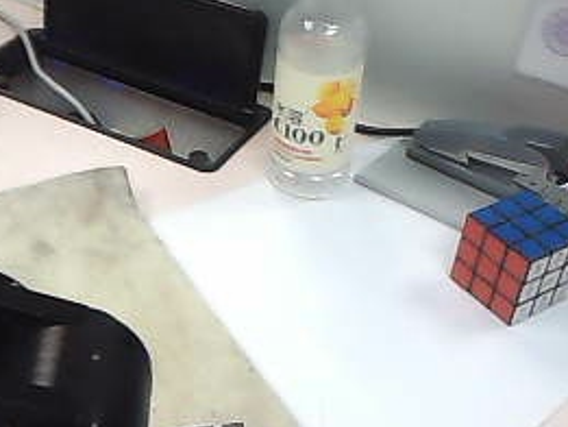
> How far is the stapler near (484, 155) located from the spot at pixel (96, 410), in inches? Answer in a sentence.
Taking depth into account, the stapler near (484, 155) and the spot at pixel (96, 410) are 22.6 in apart.
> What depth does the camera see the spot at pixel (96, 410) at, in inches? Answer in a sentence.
Measured from the camera, the spot at pixel (96, 410) is 10.5 in away.
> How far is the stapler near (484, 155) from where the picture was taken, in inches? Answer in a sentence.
The distance from the camera to the stapler near (484, 155) is 31.2 in.
